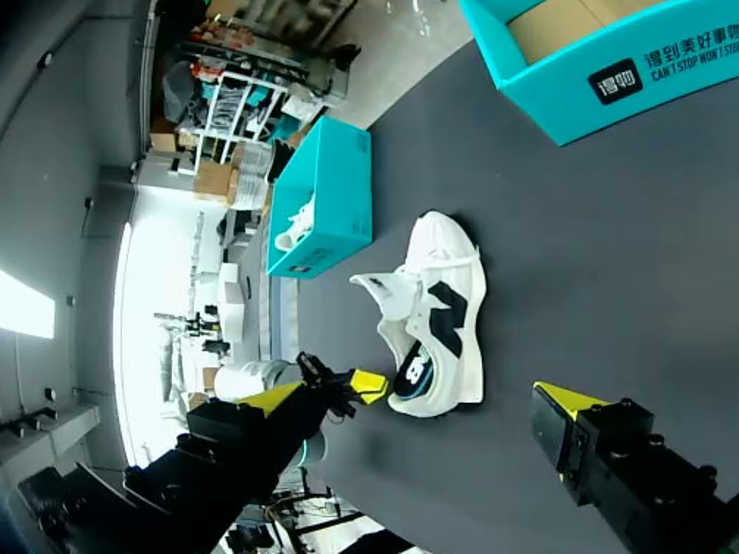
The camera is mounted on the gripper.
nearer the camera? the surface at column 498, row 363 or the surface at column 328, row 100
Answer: the surface at column 498, row 363
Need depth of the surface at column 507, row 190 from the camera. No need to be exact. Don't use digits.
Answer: thirty-eight centimetres
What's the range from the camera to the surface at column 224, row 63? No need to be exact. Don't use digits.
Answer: two hundred forty centimetres
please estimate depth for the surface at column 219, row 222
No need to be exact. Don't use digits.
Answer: four hundred thirty-eight centimetres
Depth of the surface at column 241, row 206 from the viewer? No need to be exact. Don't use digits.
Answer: two hundred eighty centimetres
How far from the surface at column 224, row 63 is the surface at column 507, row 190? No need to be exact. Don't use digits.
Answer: three hundred forty-one centimetres
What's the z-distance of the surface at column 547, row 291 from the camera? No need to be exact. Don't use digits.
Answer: thirty-two centimetres
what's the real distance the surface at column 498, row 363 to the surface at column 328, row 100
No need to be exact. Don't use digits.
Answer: three hundred thirty-five centimetres
